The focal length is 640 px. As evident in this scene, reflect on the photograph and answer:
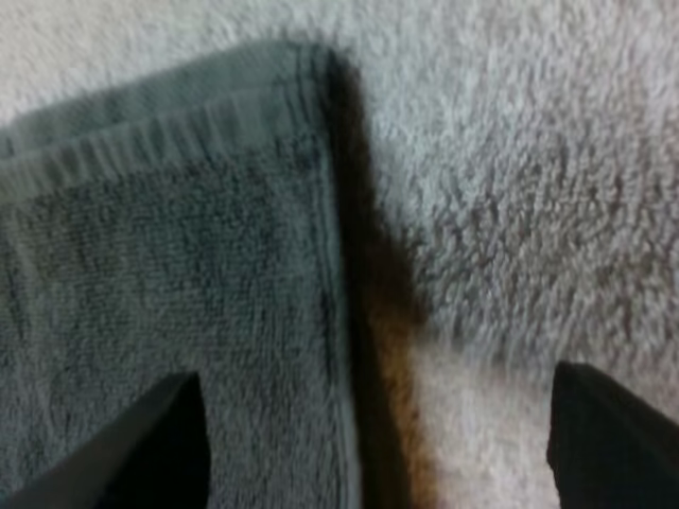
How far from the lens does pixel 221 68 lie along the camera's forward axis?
6.50 inches

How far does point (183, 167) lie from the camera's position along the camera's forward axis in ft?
0.579

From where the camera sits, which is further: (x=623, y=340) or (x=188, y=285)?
(x=188, y=285)

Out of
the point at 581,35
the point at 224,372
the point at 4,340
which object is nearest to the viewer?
the point at 581,35

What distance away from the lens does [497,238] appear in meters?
0.134

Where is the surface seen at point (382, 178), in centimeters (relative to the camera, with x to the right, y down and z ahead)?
(0.8, -2.0, 14.9)

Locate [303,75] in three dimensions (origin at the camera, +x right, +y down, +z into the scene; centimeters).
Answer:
(-1.0, -4.4, 15.0)

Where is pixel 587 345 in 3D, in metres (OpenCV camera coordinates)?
(0.047, 0.016, 0.126)

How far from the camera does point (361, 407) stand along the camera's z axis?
16.2 cm

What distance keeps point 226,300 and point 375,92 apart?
0.228 ft

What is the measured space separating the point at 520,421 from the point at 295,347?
0.192 ft

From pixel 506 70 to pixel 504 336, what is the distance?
54 millimetres

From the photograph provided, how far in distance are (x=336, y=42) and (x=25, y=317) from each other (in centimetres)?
15.9

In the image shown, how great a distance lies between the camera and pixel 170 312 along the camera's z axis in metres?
0.190

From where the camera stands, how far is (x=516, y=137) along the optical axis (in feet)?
0.425

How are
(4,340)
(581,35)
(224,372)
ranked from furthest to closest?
(4,340) → (224,372) → (581,35)

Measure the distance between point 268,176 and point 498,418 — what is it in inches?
3.08

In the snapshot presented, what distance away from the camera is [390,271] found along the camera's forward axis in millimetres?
152

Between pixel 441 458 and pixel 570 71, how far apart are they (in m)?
0.088

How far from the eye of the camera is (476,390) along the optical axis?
141 millimetres

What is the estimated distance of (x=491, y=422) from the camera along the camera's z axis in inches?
5.52

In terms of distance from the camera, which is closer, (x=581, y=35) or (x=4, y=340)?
(x=581, y=35)
